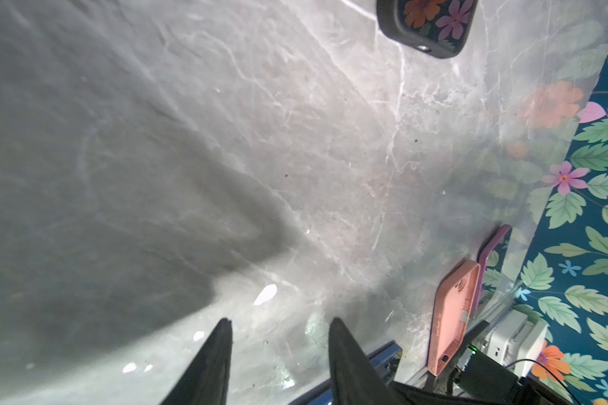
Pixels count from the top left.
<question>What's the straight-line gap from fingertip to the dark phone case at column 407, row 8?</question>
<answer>approximately 15.1 centimeters</answer>
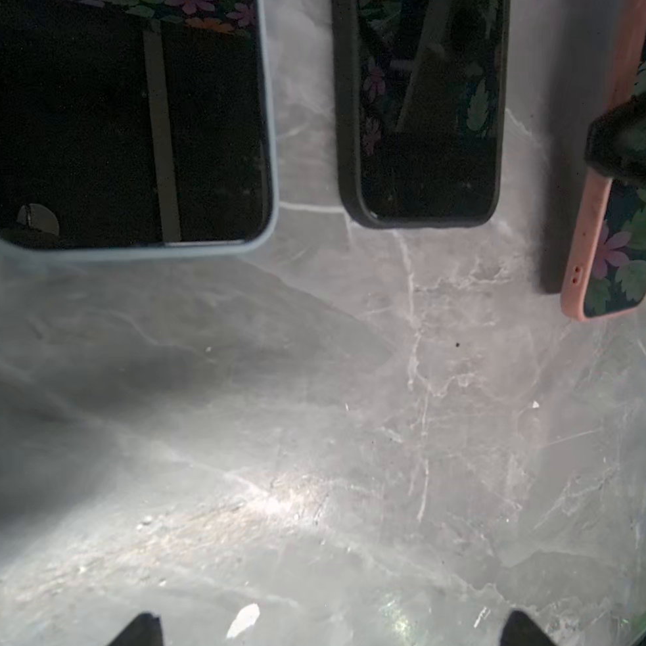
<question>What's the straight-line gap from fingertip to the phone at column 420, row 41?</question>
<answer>approximately 17.1 centimeters</answer>
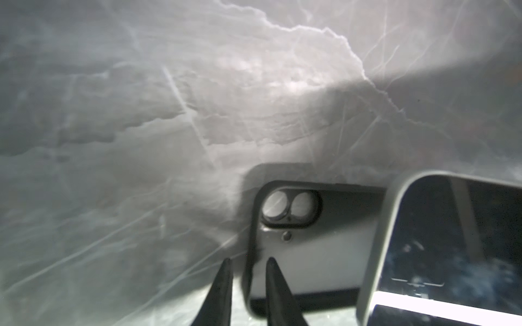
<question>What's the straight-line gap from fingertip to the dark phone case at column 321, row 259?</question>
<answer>approximately 5.5 centimeters</answer>
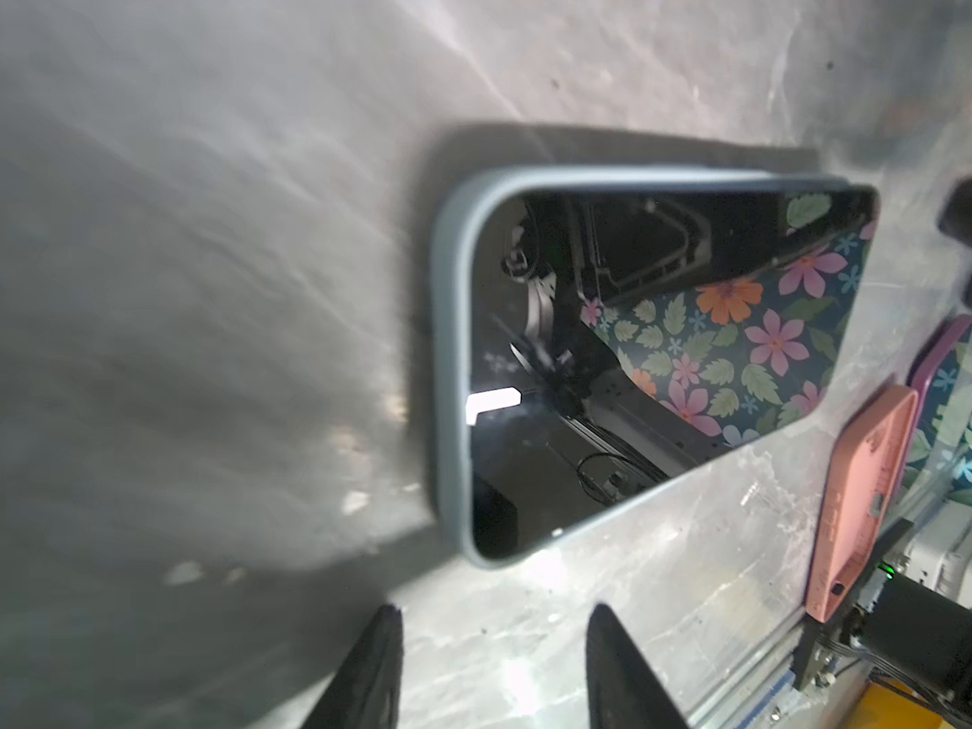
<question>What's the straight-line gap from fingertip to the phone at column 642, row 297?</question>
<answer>approximately 7.8 centimeters</answer>
